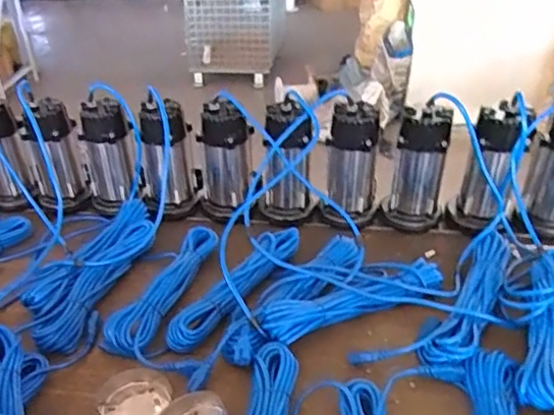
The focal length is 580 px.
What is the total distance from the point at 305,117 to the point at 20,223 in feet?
2.11

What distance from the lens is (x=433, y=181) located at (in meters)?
1.19

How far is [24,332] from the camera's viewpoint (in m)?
0.90

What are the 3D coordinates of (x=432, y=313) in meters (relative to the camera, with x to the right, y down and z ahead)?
(0.253, 0.179, 0.963)

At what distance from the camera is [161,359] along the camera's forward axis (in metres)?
0.90

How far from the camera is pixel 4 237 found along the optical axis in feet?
3.86

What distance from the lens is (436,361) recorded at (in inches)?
33.67

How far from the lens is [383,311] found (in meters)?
0.99

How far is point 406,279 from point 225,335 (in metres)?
0.34

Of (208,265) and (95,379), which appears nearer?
(95,379)

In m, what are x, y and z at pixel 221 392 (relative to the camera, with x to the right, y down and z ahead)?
(-0.086, 0.285, 0.855)

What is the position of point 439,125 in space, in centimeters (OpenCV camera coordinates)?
(29.2, -14.2, 112.4)

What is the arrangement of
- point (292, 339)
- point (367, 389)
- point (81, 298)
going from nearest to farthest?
point (367, 389), point (292, 339), point (81, 298)

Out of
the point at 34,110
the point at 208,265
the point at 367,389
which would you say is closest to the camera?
the point at 367,389

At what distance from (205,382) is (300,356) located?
6.35 inches

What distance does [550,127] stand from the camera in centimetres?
113.7

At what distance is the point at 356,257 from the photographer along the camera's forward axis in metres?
1.07

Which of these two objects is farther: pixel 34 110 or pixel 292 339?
pixel 34 110

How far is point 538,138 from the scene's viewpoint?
1.14 meters

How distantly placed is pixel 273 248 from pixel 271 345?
27.4 cm

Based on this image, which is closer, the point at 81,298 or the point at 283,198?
the point at 81,298

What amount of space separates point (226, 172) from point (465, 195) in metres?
0.49

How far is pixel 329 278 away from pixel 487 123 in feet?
1.36
